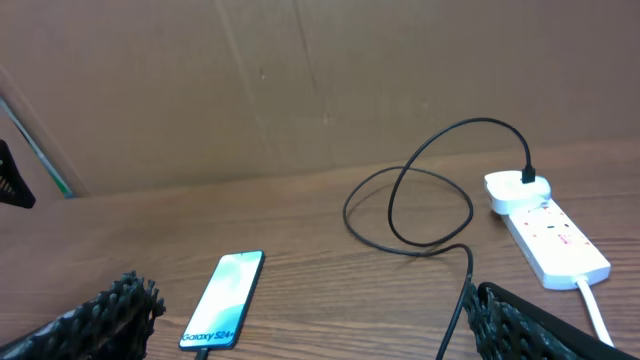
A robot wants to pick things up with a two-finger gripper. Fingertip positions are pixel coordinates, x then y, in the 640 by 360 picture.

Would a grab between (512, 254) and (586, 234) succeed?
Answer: Yes

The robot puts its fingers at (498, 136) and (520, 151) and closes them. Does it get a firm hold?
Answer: Yes

